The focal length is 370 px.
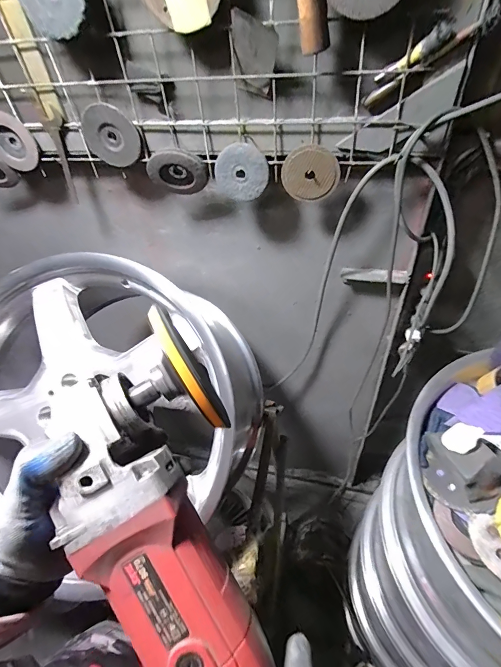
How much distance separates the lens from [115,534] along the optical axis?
25.5cm

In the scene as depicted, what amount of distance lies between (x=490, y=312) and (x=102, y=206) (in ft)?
2.772

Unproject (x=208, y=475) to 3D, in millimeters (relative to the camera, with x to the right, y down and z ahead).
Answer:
(-62, 210, 544)

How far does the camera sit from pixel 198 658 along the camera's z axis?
252mm

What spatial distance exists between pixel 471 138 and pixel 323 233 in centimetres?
25.3

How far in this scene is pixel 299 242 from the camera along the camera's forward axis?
704 millimetres

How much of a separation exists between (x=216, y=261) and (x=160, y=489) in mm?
600

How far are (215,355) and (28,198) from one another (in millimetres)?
558

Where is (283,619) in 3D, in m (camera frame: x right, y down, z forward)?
(0.091, 0.799, 1.026)

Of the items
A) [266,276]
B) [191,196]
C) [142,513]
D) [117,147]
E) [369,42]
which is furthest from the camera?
[266,276]

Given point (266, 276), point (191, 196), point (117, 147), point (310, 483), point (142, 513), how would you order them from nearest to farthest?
point (142, 513), point (117, 147), point (191, 196), point (266, 276), point (310, 483)

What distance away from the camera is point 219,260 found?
2.622 ft

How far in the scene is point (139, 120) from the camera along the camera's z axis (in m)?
0.580

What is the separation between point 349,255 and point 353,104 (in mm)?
249

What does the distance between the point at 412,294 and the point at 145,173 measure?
543 millimetres

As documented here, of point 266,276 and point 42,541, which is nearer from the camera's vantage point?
point 42,541

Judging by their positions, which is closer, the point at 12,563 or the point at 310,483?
the point at 12,563

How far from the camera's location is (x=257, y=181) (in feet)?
1.878

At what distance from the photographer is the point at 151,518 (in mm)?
260

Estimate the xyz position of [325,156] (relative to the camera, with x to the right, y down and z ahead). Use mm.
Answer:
(109, -258, 537)

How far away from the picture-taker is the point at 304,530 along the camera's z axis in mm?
1181

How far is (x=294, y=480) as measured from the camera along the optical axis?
1295 mm

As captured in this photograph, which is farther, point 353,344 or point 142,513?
point 353,344
